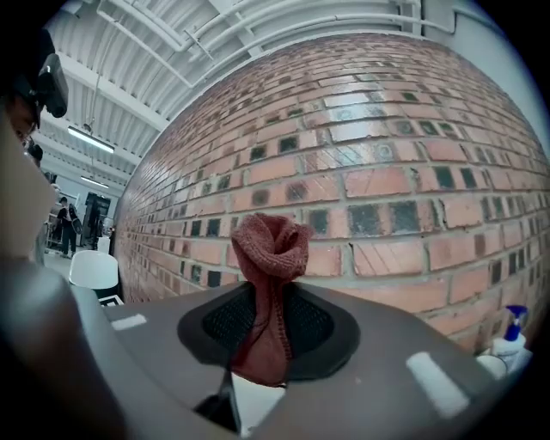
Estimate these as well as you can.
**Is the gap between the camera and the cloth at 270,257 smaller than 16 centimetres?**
Yes

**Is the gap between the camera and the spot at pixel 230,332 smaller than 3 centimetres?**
No

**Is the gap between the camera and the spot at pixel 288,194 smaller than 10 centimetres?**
No

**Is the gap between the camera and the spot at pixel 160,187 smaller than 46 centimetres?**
No

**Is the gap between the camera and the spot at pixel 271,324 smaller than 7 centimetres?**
No

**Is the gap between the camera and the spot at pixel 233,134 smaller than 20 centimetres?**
No

